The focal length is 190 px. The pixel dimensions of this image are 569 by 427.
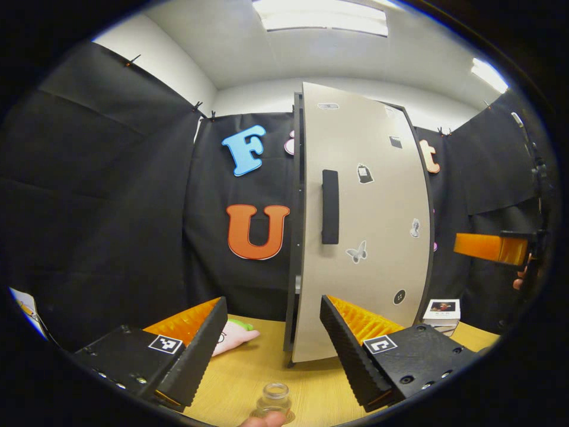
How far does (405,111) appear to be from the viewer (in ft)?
1.524

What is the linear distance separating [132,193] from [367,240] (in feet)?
2.835

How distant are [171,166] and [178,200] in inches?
7.68

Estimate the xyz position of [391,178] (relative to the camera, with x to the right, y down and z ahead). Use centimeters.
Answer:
(26.7, -10.0, 41.3)

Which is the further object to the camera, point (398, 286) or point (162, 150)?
point (162, 150)

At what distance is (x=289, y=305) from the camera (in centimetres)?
38.8

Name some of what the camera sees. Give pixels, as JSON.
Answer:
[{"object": "wooden table", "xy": [310, 385]}, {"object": "small white box", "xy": [442, 311]}, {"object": "small clear glass bottle", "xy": [272, 400]}]

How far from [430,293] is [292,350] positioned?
827 mm

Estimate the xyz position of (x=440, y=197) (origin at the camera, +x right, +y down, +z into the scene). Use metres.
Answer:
(0.938, -0.112, 0.851)

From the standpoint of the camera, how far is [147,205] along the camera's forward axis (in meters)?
0.674

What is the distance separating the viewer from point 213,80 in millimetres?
1453

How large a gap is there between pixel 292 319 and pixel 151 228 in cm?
71.8

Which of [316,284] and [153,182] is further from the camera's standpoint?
[153,182]

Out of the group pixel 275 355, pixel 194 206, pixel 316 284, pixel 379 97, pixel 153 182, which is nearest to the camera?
pixel 316 284

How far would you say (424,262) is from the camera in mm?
387

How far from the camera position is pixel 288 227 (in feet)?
2.677

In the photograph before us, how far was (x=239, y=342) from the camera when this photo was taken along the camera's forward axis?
46.7 centimetres

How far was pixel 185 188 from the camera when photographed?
868 millimetres
